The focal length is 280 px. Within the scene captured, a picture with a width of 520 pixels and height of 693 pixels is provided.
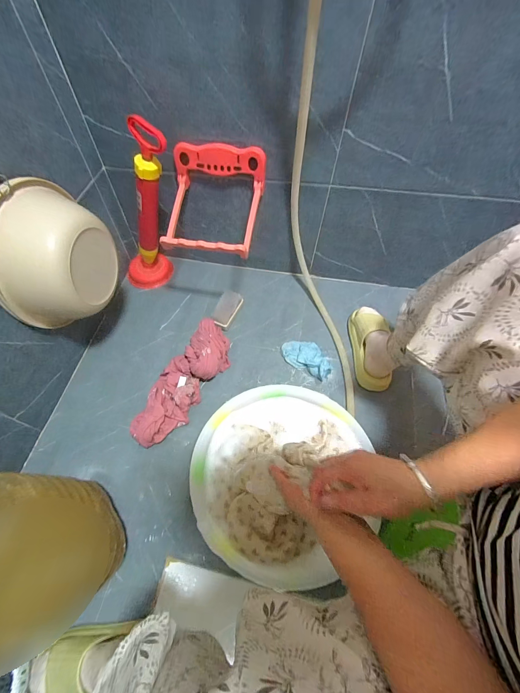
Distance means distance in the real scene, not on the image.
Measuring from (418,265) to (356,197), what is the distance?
279mm

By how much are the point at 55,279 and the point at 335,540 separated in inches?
25.99

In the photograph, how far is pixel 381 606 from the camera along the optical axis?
252 mm

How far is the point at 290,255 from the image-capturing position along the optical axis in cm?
91.0

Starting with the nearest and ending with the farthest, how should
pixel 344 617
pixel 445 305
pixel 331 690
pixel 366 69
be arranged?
pixel 331 690
pixel 344 617
pixel 445 305
pixel 366 69

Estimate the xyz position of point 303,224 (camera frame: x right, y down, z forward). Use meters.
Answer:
(0.111, -0.323, 0.818)

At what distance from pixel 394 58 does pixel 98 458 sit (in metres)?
0.975

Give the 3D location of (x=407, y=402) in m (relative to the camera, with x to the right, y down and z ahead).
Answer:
(0.374, 0.155, 0.750)

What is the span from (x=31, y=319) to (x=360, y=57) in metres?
0.794

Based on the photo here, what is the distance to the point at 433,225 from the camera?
77.6 cm

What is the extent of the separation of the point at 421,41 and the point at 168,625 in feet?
3.034

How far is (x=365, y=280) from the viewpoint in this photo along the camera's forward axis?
3.076 feet

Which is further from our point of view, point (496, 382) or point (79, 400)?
point (79, 400)

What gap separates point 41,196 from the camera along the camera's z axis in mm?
547

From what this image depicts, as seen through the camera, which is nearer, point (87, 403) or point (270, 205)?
point (87, 403)

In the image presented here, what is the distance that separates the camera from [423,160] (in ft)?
2.187

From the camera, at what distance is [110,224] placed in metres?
0.845

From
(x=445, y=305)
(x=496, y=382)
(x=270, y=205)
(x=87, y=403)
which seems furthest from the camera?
(x=270, y=205)

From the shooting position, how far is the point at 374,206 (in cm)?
75.8

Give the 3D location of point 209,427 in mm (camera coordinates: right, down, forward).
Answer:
(-109, 174, 565)

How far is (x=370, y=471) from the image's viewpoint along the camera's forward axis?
1.001 ft

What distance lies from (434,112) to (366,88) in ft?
0.443
